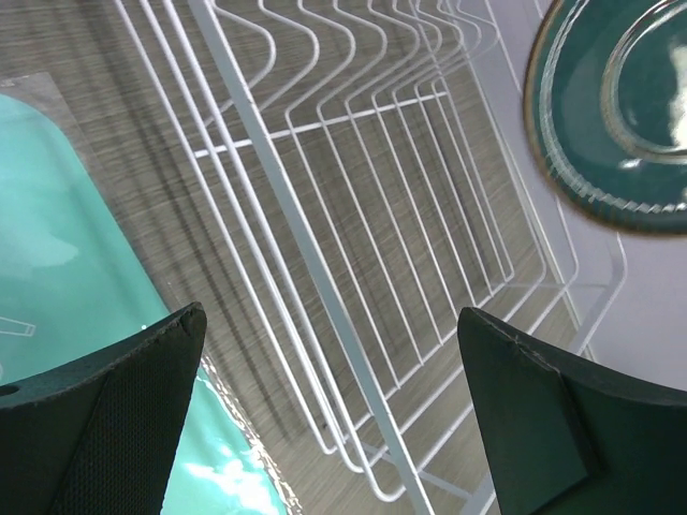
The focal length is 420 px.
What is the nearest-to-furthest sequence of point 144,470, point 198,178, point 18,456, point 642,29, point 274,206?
point 18,456, point 144,470, point 642,29, point 198,178, point 274,206

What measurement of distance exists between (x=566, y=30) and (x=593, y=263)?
48.1 cm

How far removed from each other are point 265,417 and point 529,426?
19.7 cm

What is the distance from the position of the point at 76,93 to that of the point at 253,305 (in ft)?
0.50

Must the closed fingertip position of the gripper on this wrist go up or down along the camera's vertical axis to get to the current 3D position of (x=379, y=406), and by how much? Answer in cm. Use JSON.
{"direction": "down", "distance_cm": 3.8}

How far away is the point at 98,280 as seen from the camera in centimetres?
21.5

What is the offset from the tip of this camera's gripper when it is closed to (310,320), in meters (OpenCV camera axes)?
(-0.020, 0.023, 0.142)

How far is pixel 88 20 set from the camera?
23.2 cm

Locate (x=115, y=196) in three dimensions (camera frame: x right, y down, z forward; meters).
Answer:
(-0.124, -0.034, 0.226)

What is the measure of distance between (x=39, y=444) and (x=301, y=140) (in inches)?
10.79

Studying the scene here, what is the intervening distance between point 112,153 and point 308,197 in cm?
12.9

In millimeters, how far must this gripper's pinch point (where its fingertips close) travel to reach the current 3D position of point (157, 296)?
129

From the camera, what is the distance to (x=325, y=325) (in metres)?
0.30

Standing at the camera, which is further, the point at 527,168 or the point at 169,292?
the point at 527,168

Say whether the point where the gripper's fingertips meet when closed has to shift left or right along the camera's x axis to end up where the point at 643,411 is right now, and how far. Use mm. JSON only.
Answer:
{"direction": "right", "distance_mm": 47}

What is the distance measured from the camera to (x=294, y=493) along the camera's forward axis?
263 millimetres

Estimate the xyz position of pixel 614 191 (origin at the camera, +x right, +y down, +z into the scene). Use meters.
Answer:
(0.127, -0.032, 0.196)

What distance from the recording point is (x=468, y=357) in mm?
138

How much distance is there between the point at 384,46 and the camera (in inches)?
14.94

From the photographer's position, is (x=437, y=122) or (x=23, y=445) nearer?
(x=23, y=445)

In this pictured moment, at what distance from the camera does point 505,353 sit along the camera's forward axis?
0.11 m

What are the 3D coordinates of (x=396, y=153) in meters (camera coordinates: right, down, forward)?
(0.046, -0.095, 0.377)

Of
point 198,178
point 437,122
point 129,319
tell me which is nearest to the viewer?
point 129,319

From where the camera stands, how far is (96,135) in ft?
0.74

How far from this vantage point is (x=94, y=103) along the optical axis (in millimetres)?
227

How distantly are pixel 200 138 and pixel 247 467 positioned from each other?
0.661ft
